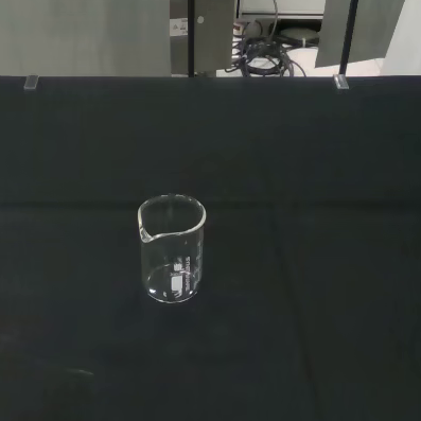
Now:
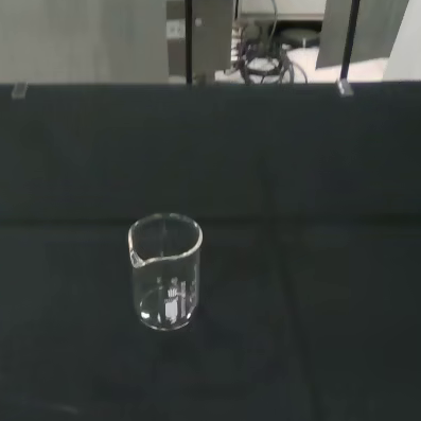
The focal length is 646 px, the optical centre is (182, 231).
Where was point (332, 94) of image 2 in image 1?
[329, 88]
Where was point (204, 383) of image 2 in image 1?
[207, 349]
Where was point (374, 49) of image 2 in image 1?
[371, 48]
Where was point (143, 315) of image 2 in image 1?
[150, 290]
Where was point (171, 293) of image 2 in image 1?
[177, 267]
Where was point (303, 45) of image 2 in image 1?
[303, 44]
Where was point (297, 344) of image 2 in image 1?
[293, 315]
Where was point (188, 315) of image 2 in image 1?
[192, 289]
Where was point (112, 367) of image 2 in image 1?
[123, 335]
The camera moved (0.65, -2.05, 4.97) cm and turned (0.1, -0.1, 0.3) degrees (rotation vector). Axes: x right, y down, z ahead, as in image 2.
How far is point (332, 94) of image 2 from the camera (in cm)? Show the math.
Match in image 1: (329, 88)
Lens distortion: small
Without the rotation = (329, 88) rotated by (-0.1, 0.1, -0.3) degrees = (329, 88)
Shift in y = 88 − 94 = -6 px, too small to triangulate
Estimated depth ≈ 96.1 cm
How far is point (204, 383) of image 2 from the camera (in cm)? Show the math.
Match in image 1: (207, 349)
Lens distortion: small
Without the rotation = (207, 349) rotated by (-0.1, 0.1, -0.3) degrees = (209, 350)
Shift in y = 350 − 383 = -33 px
Pixels from centre = 350 − 231 = 119 px
Depth = (focal length × move down − pixels from centre × move ahead) / shift = (646 × (-2.05) − 119 × 4.97) / (-33) = (-1324.3 − 591.43) / (-33) = -1915.73 / (-33) = 58.1 cm
